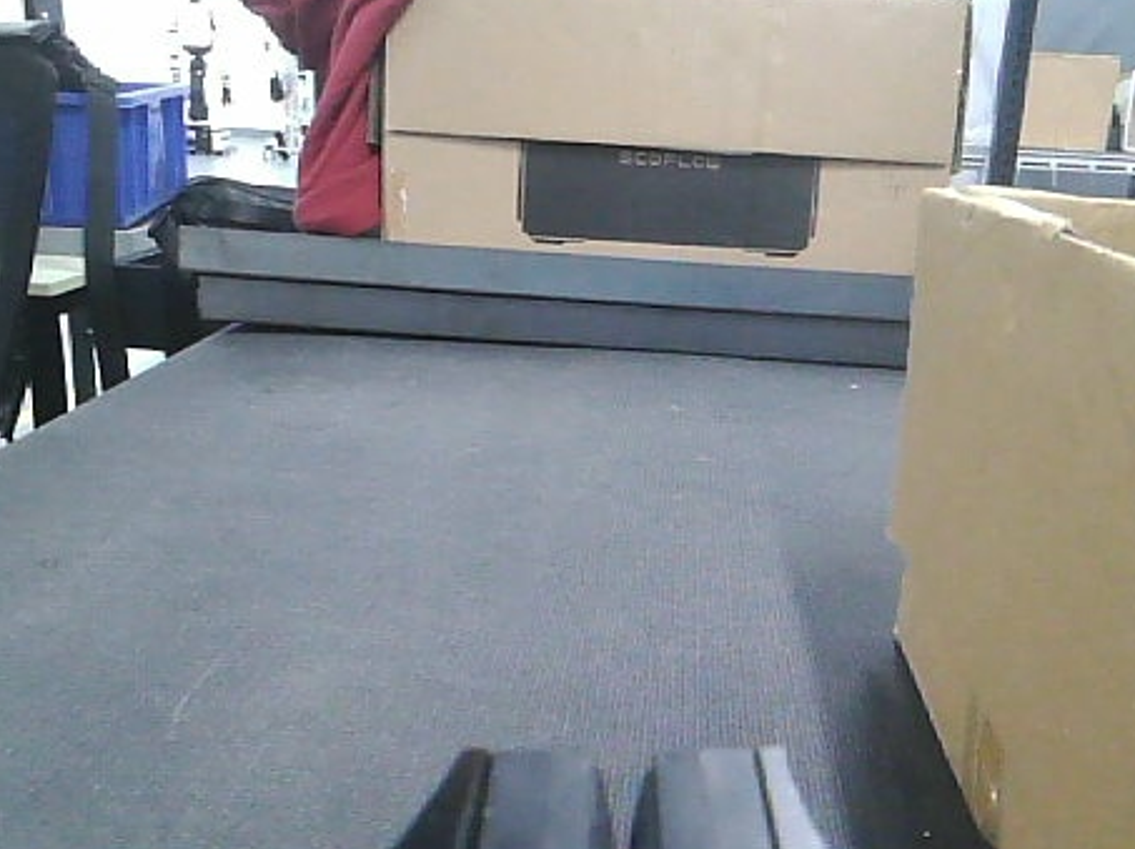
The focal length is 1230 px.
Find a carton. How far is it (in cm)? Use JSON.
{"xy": [572, 113], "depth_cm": 97.6}
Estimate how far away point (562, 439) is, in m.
0.783
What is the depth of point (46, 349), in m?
1.349
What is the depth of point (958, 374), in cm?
40.9
